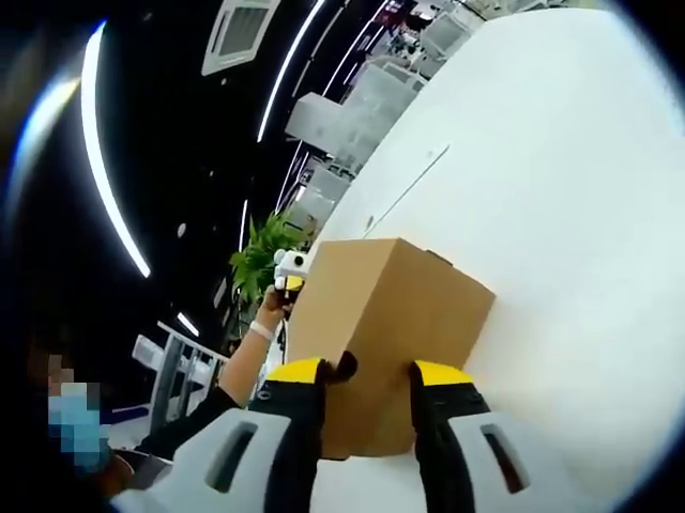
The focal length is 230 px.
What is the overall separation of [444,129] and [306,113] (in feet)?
14.95

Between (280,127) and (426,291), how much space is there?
4976 mm

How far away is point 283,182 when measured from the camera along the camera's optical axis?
4.69 metres

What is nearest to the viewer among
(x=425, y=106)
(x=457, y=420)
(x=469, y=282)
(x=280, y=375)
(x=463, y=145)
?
(x=457, y=420)

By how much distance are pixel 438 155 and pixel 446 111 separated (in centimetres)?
13.5

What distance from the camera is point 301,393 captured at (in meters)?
0.08

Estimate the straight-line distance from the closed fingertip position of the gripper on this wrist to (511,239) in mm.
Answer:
132

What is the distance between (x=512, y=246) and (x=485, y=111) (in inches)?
8.79

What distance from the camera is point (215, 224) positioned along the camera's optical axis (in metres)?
3.49

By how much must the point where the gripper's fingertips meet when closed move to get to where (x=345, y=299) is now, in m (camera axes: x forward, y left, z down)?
(0.001, 0.018, -0.034)

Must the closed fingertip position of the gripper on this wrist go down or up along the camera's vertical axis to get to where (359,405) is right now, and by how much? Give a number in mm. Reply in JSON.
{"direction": "down", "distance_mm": 22}

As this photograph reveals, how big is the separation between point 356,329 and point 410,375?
0.04 meters

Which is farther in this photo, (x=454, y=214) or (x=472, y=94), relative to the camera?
(x=472, y=94)

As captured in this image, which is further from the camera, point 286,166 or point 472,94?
point 286,166

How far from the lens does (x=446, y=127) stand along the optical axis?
0.32 metres

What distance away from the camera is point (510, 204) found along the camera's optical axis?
0.16 metres

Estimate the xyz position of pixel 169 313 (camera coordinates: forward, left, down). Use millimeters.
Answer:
(2594, 2973, 823)

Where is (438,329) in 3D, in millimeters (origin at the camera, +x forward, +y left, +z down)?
(118, -46, 38)

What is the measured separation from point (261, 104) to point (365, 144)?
335.7 cm

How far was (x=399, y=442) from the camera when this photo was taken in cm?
11.5

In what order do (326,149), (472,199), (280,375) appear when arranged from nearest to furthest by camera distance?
(280,375)
(472,199)
(326,149)

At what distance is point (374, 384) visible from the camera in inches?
4.19

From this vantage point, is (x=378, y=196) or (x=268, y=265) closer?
(x=378, y=196)

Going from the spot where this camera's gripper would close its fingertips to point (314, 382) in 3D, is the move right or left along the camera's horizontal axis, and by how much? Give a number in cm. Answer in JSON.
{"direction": "left", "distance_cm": 3.0}

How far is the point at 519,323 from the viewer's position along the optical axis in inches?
4.52

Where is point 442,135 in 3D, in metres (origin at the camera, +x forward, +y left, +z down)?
(0.326, -0.148, -0.219)

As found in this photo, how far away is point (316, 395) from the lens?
0.08 m
